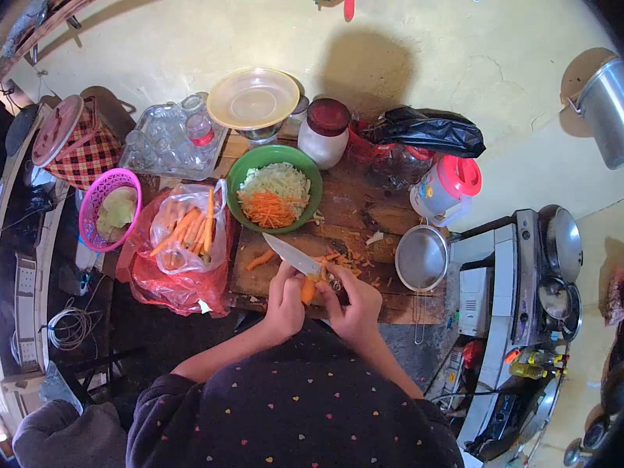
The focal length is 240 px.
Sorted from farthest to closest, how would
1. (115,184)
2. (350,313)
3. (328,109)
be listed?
1. (115,184)
2. (328,109)
3. (350,313)

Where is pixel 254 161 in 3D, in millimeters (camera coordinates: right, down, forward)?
(-150, -193, 606)

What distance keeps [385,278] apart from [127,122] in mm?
1284

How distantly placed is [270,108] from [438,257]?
23.70 inches

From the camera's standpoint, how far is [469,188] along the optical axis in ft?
1.553

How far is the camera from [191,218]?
575 mm

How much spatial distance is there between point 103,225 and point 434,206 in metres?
0.936

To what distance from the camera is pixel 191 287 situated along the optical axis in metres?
0.516

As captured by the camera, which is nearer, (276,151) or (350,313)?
(350,313)

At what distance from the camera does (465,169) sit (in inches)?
18.82

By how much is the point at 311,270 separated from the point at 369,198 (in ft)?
1.476

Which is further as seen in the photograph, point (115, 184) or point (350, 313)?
point (115, 184)

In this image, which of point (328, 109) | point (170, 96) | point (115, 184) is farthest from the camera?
point (170, 96)

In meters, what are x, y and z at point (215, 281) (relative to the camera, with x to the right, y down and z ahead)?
(-0.239, 0.119, 0.553)

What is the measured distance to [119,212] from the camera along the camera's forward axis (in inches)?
19.40

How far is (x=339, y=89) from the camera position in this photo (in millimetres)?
575

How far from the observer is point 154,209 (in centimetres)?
57.0

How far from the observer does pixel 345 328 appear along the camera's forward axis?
310mm

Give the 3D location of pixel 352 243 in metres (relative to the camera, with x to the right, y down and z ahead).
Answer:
(0.112, 0.024, 0.650)

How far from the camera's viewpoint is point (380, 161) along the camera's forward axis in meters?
0.707

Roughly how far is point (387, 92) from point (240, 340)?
0.668 meters

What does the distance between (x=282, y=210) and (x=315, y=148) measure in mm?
181
